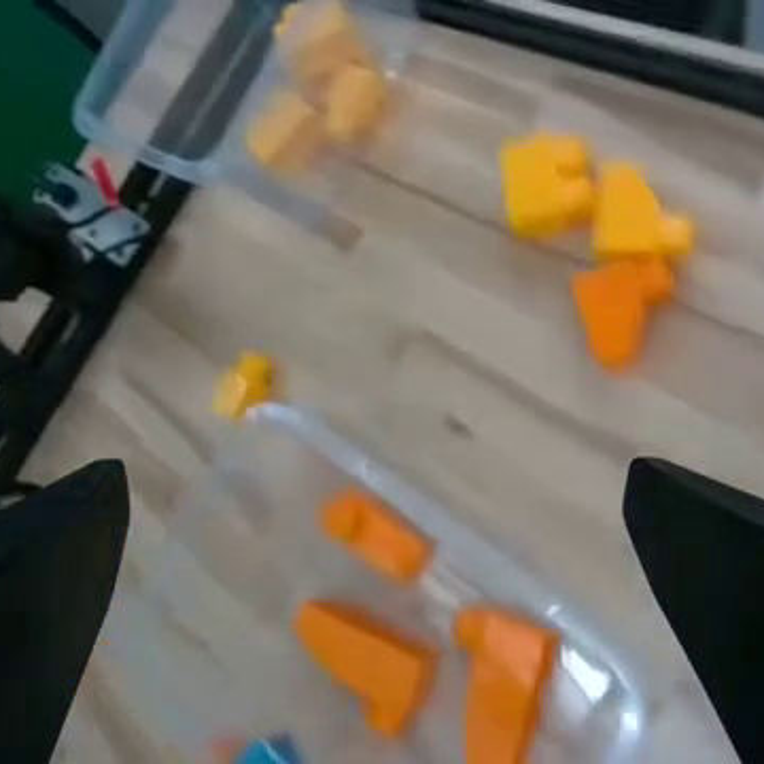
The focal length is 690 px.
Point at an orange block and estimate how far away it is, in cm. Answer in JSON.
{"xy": [361, 521], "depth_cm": 47.8}
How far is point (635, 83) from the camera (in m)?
0.490
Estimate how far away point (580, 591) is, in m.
0.429
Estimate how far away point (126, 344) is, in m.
0.678
